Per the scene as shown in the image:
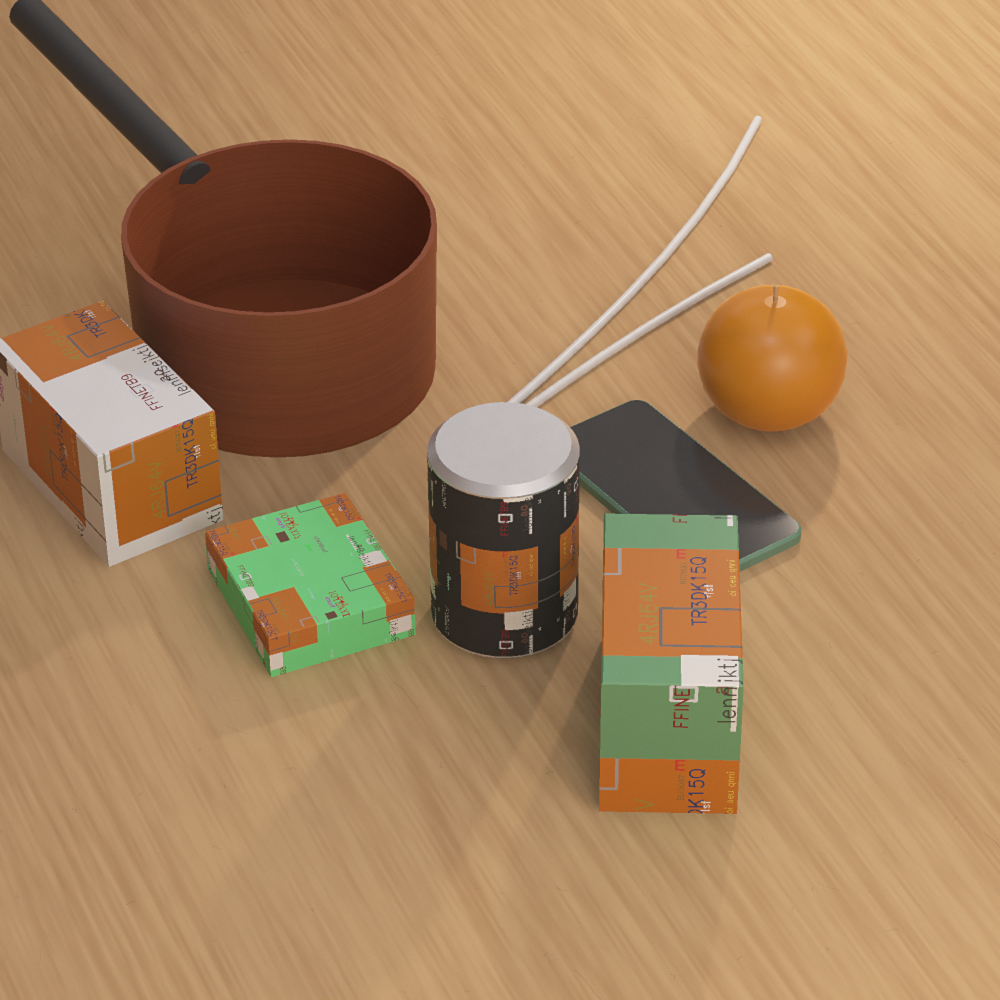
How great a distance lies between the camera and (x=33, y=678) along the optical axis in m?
1.614

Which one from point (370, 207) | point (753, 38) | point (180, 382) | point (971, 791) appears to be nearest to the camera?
point (971, 791)

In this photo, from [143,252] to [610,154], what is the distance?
332 mm

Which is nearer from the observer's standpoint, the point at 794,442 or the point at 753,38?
the point at 794,442

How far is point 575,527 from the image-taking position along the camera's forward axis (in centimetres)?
159.7

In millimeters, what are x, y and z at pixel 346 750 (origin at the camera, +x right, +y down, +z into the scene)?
(-74, 121, 1571)

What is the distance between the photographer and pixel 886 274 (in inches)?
74.09

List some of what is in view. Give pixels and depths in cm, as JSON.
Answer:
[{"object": "can", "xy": [504, 529], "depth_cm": 156.6}, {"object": "box", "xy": [108, 433], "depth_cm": 164.9}]

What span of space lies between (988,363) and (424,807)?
46.7 centimetres

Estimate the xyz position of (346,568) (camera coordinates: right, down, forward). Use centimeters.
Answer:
(-7.7, 3.4, 163.7)

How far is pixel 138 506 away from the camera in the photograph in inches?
65.70

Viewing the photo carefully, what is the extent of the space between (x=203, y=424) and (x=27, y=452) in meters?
0.115

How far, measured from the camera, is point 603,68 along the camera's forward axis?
6.766ft

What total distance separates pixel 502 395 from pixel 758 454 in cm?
14.8

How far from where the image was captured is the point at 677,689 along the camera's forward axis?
1.487 metres

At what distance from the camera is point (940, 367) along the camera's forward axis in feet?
5.941

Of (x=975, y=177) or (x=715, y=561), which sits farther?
(x=975, y=177)

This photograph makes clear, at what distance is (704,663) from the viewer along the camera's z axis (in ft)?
4.907
